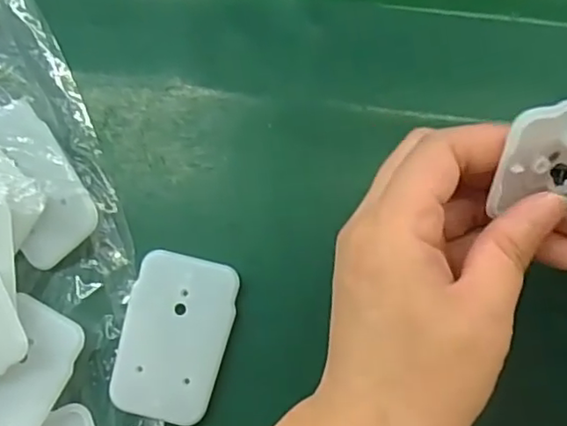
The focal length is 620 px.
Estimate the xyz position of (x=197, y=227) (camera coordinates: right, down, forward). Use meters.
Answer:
(-0.038, 0.006, 0.273)

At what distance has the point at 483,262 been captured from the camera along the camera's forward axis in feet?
0.661

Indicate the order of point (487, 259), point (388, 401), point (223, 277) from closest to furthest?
point (388, 401)
point (487, 259)
point (223, 277)

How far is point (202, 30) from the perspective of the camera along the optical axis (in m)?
0.290

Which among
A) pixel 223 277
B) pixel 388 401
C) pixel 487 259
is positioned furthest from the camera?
pixel 223 277

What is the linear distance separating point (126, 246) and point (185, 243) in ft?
0.087

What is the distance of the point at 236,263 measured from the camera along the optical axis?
0.270 metres

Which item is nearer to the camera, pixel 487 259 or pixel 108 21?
pixel 487 259

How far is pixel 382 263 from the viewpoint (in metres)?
0.186

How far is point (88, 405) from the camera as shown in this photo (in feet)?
0.868

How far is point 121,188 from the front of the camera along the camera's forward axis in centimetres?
27.9

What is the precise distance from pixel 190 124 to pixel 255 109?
30 millimetres

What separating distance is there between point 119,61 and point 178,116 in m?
0.038

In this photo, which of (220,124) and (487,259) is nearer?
(487,259)

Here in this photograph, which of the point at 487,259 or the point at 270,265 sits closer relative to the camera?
the point at 487,259

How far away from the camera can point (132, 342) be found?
264 millimetres

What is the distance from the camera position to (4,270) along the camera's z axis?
0.253 metres

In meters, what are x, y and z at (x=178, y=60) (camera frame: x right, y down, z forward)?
(-0.048, -0.070, 0.288)

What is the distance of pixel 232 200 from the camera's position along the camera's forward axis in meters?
0.275

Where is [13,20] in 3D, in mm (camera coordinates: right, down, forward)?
(-123, -87, 286)

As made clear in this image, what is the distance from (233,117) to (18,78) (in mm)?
97

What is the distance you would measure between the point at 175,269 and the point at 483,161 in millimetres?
135
